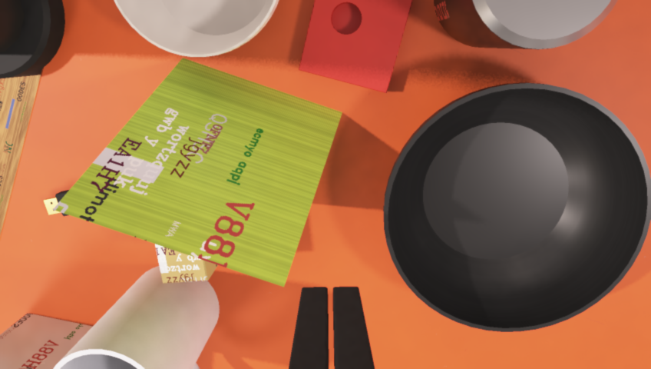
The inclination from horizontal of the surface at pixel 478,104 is 53 degrees.
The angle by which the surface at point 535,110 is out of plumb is 44 degrees.
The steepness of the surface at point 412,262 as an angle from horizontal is 65 degrees.
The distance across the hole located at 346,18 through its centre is 2 centimetres.
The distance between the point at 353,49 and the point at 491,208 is 15 centimetres.
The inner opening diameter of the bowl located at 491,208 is 15 centimetres.
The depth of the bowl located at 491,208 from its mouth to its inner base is 5 centimetres.
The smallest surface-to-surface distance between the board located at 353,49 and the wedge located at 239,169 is 2 centimetres.
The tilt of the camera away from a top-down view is 16 degrees.
